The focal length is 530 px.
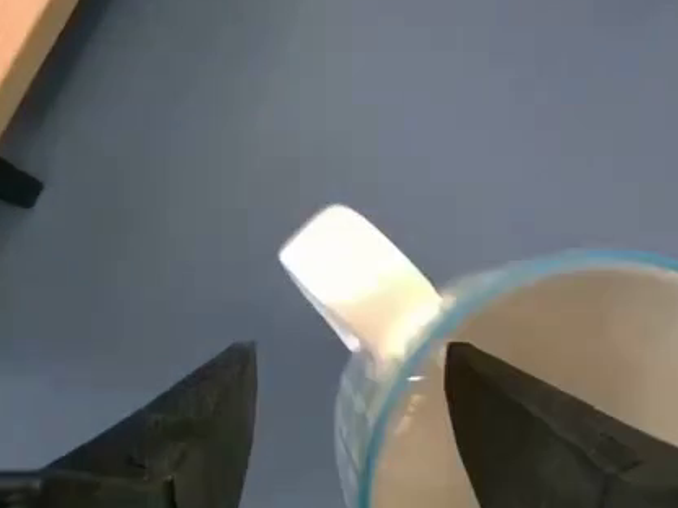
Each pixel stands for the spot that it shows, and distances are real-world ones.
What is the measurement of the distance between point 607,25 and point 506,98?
1.99 inches

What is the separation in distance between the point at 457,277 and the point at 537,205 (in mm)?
41

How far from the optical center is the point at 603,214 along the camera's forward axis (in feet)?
0.666

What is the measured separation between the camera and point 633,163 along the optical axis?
206 millimetres

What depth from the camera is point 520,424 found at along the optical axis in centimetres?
7.7

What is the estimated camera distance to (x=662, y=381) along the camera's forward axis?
10.3 cm

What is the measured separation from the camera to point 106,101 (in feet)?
0.607

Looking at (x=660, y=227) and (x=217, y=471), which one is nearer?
(x=217, y=471)

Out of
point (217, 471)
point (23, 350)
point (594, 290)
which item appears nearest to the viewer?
point (217, 471)

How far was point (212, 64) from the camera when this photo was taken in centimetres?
19.1

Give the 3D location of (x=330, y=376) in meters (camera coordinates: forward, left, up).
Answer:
(0.186, 0.003, -0.043)

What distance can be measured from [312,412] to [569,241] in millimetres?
113

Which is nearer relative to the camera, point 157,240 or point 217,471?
point 217,471

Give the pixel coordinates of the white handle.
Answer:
[347,275]

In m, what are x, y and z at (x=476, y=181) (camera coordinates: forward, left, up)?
(0.198, -0.050, 0.026)

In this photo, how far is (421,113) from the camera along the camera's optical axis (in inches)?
7.80

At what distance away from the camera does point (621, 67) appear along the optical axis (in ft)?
0.687

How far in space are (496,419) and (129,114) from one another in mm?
161
